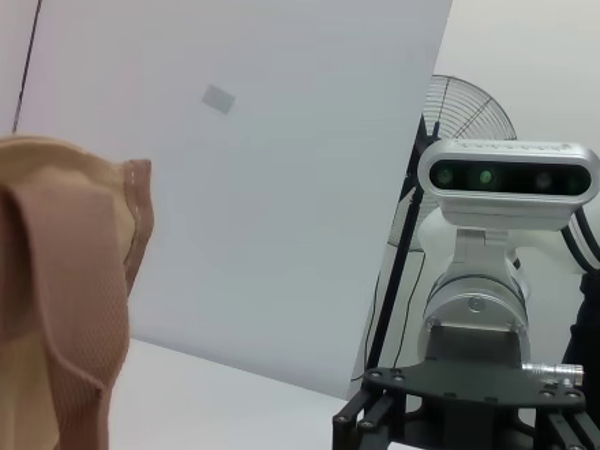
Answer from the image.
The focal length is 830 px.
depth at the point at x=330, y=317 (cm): 93.2
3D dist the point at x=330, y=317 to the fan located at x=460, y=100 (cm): 140.2
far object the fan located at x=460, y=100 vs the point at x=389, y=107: fan located at x=460, y=100
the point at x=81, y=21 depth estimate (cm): 89.2
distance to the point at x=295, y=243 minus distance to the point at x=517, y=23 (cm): -121.7
